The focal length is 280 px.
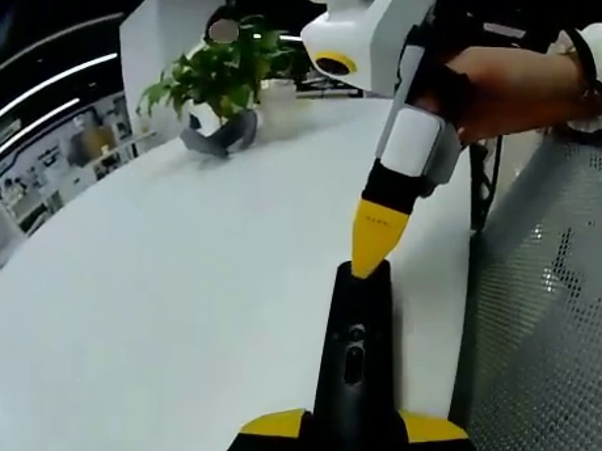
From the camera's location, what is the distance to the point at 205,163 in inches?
21.88

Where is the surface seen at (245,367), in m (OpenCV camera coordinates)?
(-0.035, 0.080, 0.144)

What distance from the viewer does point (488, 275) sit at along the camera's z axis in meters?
0.164

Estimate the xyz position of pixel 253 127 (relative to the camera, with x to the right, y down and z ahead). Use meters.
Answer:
(-0.109, -0.214, 0.576)

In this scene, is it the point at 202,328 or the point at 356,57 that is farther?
the point at 202,328

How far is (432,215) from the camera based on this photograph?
253mm

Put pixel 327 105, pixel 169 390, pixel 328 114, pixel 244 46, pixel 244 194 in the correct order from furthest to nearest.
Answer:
1. pixel 327 105
2. pixel 328 114
3. pixel 244 46
4. pixel 244 194
5. pixel 169 390

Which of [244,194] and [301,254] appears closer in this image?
[301,254]

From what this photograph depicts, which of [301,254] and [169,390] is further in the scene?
[301,254]

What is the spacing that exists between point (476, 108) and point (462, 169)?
0.261m

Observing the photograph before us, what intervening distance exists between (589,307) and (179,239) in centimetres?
35.1

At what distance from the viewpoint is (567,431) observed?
1.88 inches

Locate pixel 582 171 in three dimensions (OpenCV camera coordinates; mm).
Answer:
(169, -46, 103)

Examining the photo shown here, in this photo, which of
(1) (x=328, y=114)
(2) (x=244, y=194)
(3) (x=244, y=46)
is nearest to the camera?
(2) (x=244, y=194)

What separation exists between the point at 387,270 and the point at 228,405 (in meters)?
0.129

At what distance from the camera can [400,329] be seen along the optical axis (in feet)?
0.484

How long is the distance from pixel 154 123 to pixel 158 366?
2807mm

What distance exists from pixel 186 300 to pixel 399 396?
17.0 centimetres

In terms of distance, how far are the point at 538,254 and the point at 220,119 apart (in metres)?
0.653

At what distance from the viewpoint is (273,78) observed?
1.941ft

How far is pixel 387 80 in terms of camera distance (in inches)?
6.24

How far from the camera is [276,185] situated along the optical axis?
0.368 meters

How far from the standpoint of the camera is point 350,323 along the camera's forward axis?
131 millimetres
